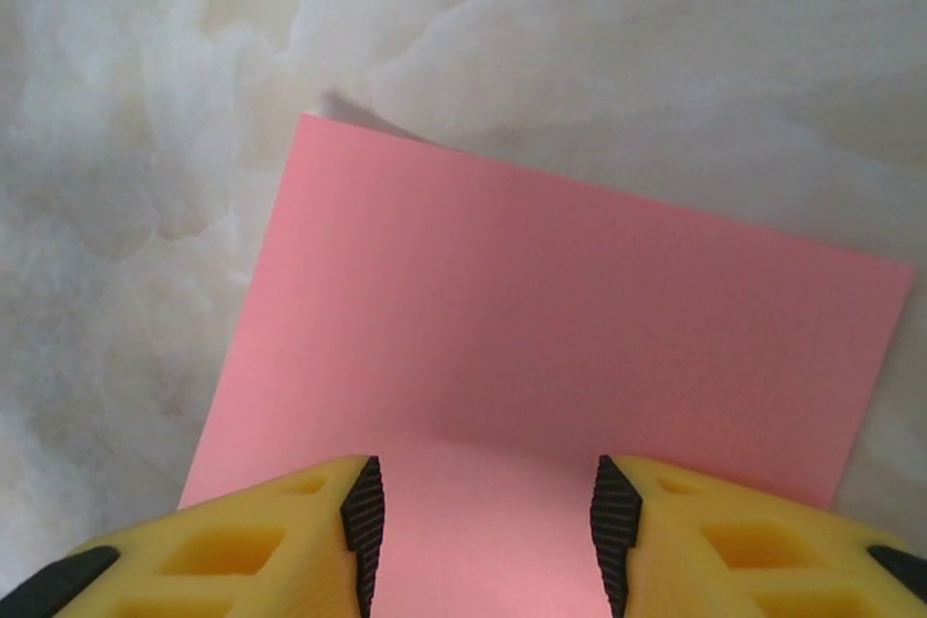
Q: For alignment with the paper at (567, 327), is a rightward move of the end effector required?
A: Yes
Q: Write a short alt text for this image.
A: A robot gripper's yellow fingers held over a pink sheet on a marbled surface.
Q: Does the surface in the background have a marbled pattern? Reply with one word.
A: Yes
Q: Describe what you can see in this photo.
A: A flat pink sheet that looks like paper lies at an angle on a pale, marbled surface. Two yellow gripper fingers with black ridged tips reach in from the bottom corners, and a soft shadow falls across part of the sheet.
